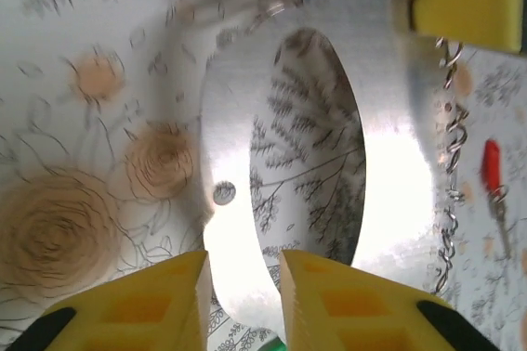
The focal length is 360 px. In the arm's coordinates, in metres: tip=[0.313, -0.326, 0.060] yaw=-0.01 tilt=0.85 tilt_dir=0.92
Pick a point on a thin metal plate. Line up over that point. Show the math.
Thin metal plate: pixel (359, 11)
Going straight down, the gripper lands at: (169, 247)
Offset right in the image ≈ 0.066 m
Offset up in the image ≈ 0.096 m
Image right, in the arm's axes = (cos(yaw), sin(yaw)) = (cos(-0.01), sin(-0.01)) = (1.000, -0.010)
Image up, in the arm's axes = (-sin(yaw), cos(yaw)) = (0.010, 1.000)
Move = offset right × image right + offset up × image up = 0.066 × (1.000, -0.010) + 0.096 × (0.010, 1.000) = (0.067, 0.095) m
New position = tip + move = (0.313, -0.326) + (0.067, 0.095) = (0.380, -0.231) m
Length of the move = √(0.067² + 0.095²) = 0.116 m
Lined up already (within 0.02 m)? 0.116 ≥ 0.02, so no
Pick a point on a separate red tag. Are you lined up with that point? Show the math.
Separate red tag: pixel (491, 162)
Going straight down, the gripper lands at: (169, 247)
Offset right in the image ≈ 0.270 m
Offset up in the image ≈ 0.044 m
Image right, in the arm's axes = (cos(yaw), sin(yaw)) = (cos(-0.01), sin(-0.01)) = (1.000, -0.010)
Image up, in the arm's axes = (-sin(yaw), cos(yaw)) = (0.010, 1.000)
Move = offset right × image right + offset up × image up = 0.270 × (1.000, -0.010) + 0.044 × (0.010, 1.000) = (0.270, 0.041) m
New position = tip + move = (0.313, -0.326) + (0.270, 0.041) = (0.583, -0.285) m
Length of the move = √(0.270² + 0.041²) = 0.273 m
Lined up (within 0.02 m)? 0.273 ≥ 0.02, so no
